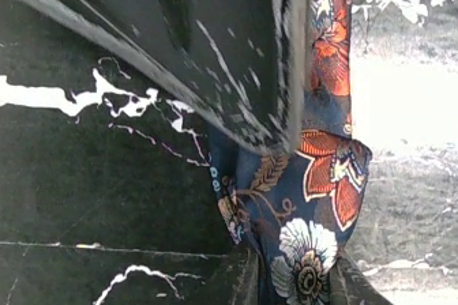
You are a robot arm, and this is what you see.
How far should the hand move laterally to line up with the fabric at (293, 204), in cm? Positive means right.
-0.1
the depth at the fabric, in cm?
12.5
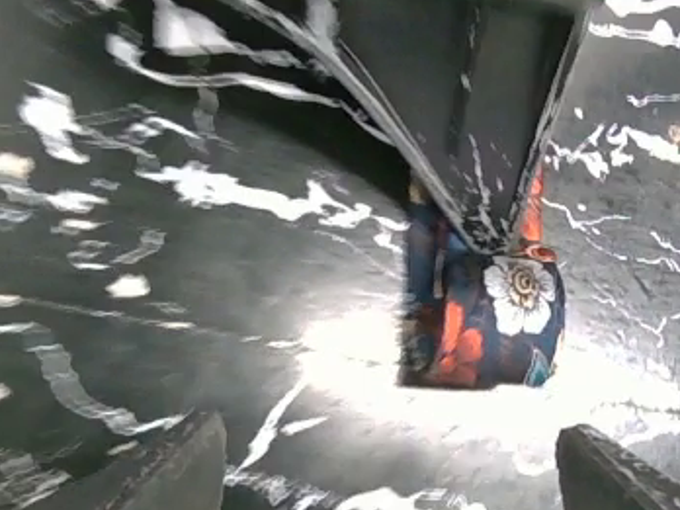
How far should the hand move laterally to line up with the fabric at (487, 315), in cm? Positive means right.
2.3
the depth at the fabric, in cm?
19.9
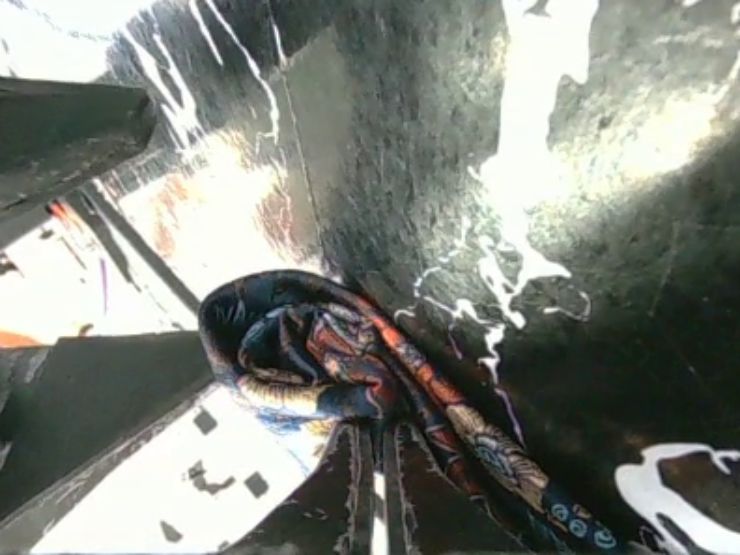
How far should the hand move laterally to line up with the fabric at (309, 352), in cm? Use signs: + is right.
-1.4
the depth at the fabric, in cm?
14.3
